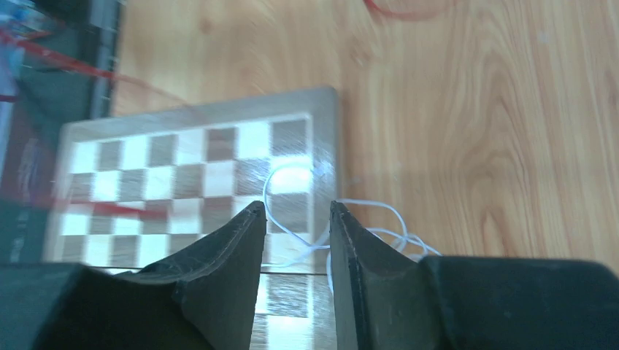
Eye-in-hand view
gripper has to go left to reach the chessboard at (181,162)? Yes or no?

Yes

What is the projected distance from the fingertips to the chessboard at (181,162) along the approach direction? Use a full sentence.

Looking down the gripper's axis, the fingertips are behind the chessboard at (181,162) by 10.1 cm.

